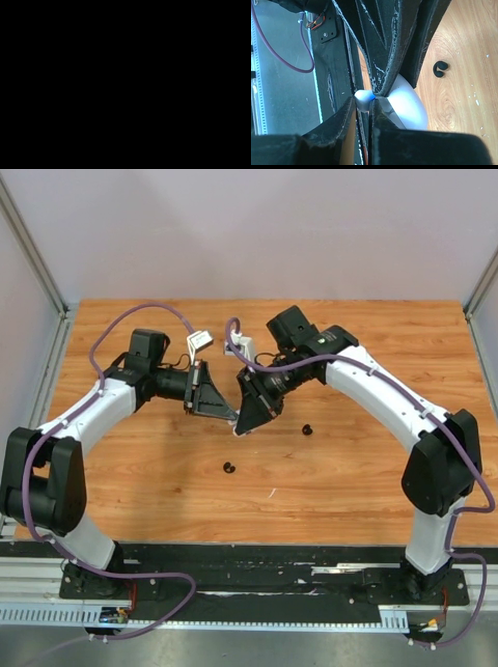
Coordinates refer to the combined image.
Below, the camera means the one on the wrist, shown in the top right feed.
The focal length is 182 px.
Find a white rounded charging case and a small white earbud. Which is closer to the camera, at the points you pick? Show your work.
White rounded charging case: pixel (411, 107), depth ≈ 11.3 cm
Small white earbud: pixel (363, 99), depth ≈ 13.8 cm
Comparison: 11.3 < 13.8
Answer: white rounded charging case
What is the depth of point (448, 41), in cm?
29.4
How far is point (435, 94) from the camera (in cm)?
31.0
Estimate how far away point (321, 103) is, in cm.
48.9
